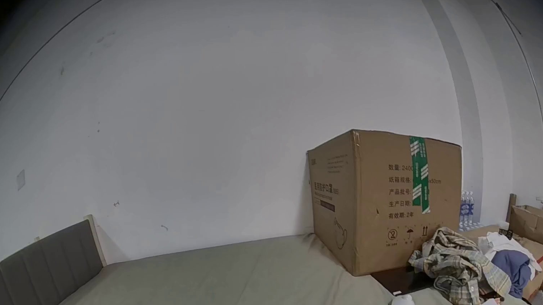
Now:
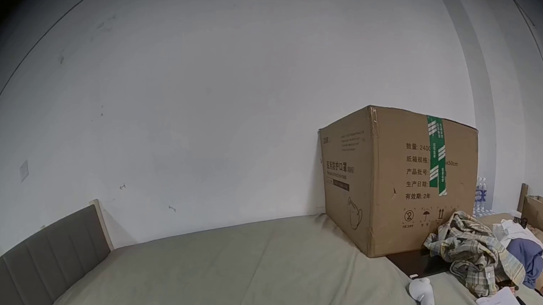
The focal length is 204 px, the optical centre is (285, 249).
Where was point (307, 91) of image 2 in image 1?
[296, 114]
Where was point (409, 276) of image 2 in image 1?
[392, 293]
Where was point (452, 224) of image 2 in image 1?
[436, 241]
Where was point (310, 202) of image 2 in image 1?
[299, 222]
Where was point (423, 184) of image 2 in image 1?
[406, 203]
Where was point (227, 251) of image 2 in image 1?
[217, 270]
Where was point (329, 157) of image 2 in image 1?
[317, 178]
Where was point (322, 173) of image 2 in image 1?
[310, 193]
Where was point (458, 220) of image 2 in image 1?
[442, 236]
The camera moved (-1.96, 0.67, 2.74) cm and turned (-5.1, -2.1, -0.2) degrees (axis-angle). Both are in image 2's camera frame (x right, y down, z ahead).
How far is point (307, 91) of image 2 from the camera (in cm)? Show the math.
Same point in image 1: (296, 114)
Lens distortion: too large to triangulate
Depth ≈ 90.3 cm
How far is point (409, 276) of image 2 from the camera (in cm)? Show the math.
Same point in image 1: (392, 293)
Lens distortion: too large to triangulate
Depth ≈ 53.6 cm
